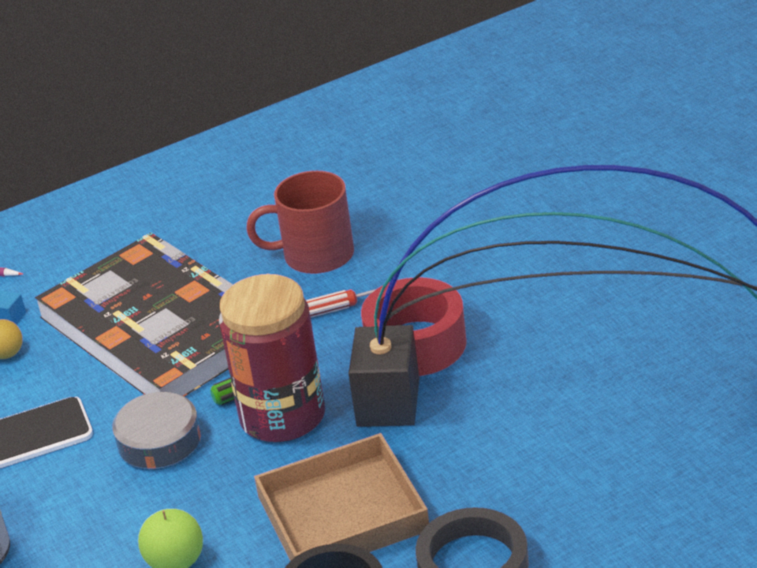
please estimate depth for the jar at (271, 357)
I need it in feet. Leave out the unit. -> 5.8
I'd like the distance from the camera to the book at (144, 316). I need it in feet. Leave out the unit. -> 6.5
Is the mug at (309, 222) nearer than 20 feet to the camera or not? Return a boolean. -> true
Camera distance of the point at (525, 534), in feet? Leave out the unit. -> 5.6
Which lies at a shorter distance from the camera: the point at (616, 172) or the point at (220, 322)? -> point at (220, 322)
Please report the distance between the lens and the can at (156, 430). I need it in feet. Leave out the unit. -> 6.0
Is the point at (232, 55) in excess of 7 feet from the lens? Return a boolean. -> true
